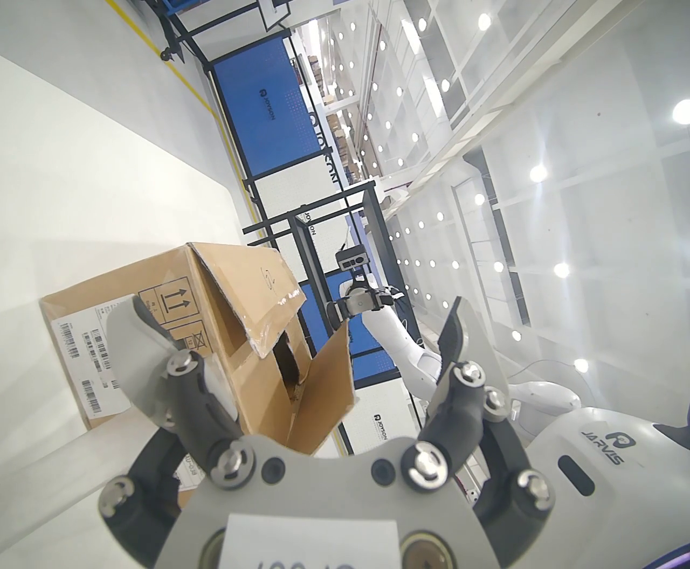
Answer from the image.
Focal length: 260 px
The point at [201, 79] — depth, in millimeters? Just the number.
2748

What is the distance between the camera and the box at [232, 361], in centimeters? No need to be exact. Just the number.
21

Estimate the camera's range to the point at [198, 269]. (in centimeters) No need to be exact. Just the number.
20

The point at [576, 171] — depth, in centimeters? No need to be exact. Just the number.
335

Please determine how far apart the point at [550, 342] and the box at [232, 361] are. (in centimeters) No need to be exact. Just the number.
558

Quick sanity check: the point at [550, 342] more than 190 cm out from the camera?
yes

